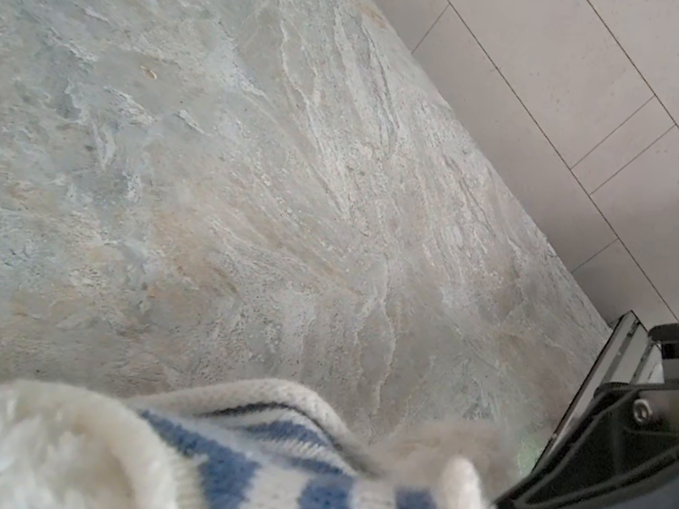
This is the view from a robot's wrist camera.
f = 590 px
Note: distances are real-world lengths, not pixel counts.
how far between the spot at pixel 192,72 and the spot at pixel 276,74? 8.0 centimetres
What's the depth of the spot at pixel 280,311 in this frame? 41.8 centimetres
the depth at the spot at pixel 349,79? 60.7 centimetres
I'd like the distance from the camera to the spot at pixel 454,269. 54.3 centimetres
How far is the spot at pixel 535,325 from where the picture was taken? 56.8 centimetres
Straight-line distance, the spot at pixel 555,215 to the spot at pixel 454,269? 25.5 centimetres
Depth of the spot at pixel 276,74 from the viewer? 54.9 centimetres
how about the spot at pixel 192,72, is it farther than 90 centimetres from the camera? no
